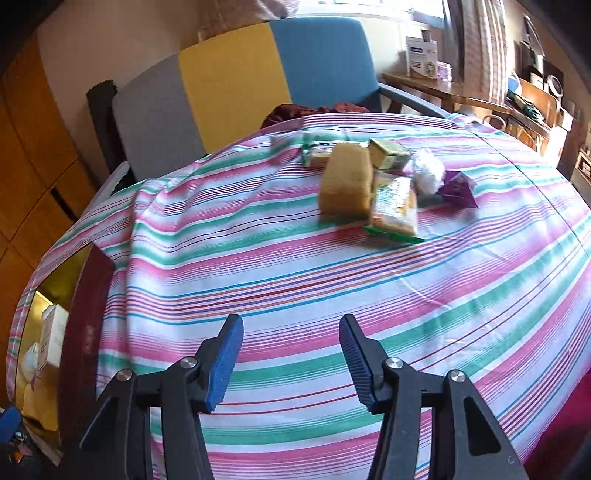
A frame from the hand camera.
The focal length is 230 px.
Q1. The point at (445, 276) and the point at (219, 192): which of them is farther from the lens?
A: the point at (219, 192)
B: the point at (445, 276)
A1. A

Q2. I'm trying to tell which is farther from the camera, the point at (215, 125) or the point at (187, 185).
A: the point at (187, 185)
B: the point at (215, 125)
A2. B

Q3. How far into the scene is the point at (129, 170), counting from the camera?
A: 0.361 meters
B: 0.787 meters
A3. B

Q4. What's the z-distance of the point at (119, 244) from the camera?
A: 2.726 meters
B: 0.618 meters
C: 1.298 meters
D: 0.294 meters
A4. D

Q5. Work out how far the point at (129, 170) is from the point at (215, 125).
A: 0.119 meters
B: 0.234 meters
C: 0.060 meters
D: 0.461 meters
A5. D

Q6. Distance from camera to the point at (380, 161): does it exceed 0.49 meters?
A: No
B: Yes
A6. A

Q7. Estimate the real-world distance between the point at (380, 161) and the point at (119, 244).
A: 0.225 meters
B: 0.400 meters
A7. B

